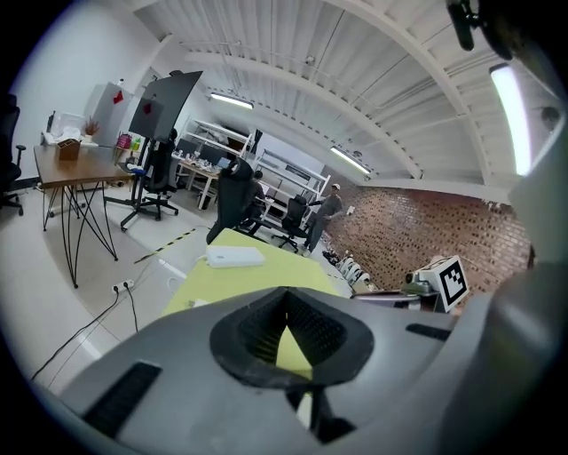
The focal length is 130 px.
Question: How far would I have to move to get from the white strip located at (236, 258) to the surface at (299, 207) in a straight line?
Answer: 8.1 feet

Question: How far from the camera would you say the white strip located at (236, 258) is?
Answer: 1.4 feet

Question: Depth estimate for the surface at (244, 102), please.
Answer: 7.5 feet

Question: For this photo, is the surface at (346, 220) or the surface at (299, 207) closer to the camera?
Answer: the surface at (299, 207)

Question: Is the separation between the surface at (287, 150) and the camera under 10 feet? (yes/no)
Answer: no

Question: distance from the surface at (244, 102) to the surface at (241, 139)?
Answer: 3.3 feet

